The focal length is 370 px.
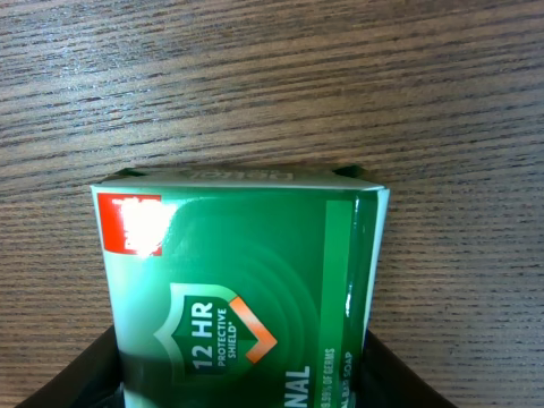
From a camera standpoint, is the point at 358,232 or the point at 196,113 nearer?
the point at 358,232

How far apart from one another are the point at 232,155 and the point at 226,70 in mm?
20

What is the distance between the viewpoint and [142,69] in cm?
8.5

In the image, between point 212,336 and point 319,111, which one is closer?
point 212,336

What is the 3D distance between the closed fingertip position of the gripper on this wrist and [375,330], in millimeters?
38

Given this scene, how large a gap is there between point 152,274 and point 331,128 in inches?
2.08

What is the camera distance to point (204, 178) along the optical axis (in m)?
0.072

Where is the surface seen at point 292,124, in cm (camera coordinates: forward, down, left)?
(8.8, -1.9, -0.5)

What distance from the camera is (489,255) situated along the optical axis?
0.319 feet

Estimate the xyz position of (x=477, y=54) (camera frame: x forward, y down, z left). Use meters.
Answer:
(0.085, -0.033, -0.046)

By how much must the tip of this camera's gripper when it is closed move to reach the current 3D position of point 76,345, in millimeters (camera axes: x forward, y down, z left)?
(8, 8, 49)

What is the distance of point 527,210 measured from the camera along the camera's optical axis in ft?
0.310

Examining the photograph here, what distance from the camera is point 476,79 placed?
0.087 meters

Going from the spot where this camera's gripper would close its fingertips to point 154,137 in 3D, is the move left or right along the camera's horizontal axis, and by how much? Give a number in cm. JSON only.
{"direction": "left", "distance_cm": 2.0}

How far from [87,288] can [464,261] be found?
0.101 metres

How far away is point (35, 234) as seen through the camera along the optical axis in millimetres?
95

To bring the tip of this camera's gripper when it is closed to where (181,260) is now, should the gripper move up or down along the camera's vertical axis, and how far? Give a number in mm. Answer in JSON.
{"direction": "up", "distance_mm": 24}

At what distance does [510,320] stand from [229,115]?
91 millimetres

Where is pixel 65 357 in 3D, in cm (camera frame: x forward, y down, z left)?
(10.4, 4.6, 6.2)

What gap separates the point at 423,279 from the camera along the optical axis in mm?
99

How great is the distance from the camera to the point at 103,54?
8.4 centimetres

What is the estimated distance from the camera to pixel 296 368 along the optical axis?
7.0 cm

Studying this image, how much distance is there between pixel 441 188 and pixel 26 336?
122 millimetres

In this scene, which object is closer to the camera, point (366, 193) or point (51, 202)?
point (366, 193)
